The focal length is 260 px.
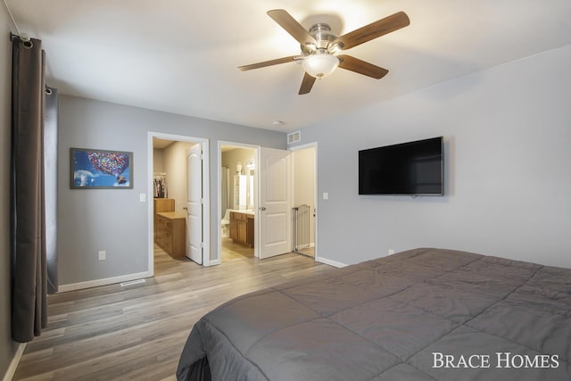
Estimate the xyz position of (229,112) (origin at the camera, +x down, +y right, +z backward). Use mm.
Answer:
(-1148, -825, -3885)

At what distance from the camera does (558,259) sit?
86.4 inches

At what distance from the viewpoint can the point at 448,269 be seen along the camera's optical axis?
169 cm

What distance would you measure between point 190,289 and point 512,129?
381 centimetres

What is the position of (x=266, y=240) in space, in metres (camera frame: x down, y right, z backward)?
(0.90, -0.35, -4.75)

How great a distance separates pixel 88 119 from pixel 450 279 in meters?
4.13

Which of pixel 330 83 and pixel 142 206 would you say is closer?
pixel 330 83

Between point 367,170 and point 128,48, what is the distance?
2927mm

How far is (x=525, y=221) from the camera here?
92.7 inches

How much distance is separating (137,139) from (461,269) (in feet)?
12.9

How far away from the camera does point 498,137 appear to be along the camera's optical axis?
8.22ft

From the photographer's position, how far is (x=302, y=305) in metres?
1.16

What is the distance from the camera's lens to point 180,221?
4.89m

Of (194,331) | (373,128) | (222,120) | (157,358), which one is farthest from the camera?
(222,120)

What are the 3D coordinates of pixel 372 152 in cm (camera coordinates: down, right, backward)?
(-51, 116, -350)

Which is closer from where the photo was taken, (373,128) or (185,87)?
(185,87)

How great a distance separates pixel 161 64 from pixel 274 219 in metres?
3.13

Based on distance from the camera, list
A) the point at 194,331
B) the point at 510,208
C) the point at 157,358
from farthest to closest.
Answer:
1. the point at 510,208
2. the point at 157,358
3. the point at 194,331

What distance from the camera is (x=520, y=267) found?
5.72 ft

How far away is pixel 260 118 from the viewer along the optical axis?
13.7ft

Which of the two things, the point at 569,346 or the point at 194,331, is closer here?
the point at 569,346

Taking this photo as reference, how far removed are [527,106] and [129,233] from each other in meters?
4.65

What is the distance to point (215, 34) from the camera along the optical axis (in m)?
1.99
